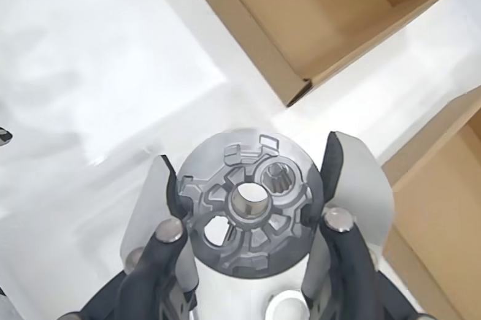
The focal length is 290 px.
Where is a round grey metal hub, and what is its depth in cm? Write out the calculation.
Location: (258, 175)
Edge pixels: (237, 130), (270, 276)
Apparent size = √((270 - 237)² + (276 - 130)²) = 150 px
Actual size ≈ 5.4 cm
Depth = focal length × actual size / apparent size = 290 × 5.4 / 150 = 10.4 cm
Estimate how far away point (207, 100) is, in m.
0.303
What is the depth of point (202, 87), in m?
0.304
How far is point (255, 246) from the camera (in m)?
0.103
